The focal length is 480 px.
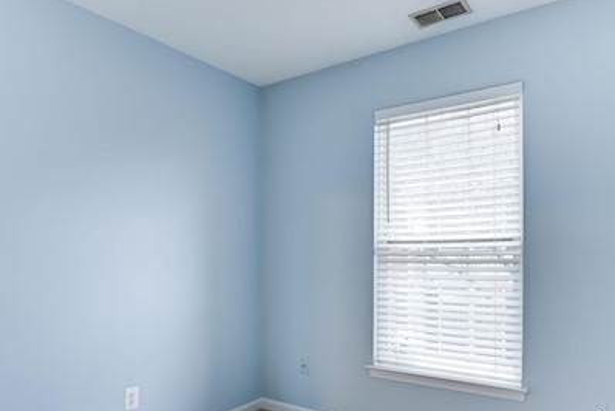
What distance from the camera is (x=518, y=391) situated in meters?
2.46

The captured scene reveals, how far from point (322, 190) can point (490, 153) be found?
3.57 ft

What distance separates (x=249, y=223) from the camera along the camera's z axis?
11.4ft

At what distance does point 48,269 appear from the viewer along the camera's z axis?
85.1 inches

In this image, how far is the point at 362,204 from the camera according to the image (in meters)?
3.12

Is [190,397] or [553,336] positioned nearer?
[553,336]

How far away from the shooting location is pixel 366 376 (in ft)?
9.82

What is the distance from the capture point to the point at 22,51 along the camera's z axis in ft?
7.10

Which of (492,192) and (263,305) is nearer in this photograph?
(492,192)

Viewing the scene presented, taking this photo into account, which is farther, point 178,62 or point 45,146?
point 178,62

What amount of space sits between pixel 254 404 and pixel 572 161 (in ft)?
8.28

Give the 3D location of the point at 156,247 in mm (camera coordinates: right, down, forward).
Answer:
(-890, 254, 2743)

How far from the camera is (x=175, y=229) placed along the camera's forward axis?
9.43ft

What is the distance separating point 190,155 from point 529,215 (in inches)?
77.3

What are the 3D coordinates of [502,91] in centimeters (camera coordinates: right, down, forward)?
(101, -58, 266)

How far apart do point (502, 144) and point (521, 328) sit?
965 mm

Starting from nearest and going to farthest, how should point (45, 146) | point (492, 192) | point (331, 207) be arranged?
point (45, 146) → point (492, 192) → point (331, 207)

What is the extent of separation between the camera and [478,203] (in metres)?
2.69

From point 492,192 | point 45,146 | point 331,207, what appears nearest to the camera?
point 45,146

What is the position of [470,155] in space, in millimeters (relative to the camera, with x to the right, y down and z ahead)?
(883, -263, 2741)

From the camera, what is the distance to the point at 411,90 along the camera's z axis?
2.99 m

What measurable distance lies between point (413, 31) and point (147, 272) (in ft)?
6.68

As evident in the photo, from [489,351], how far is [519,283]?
1.31ft
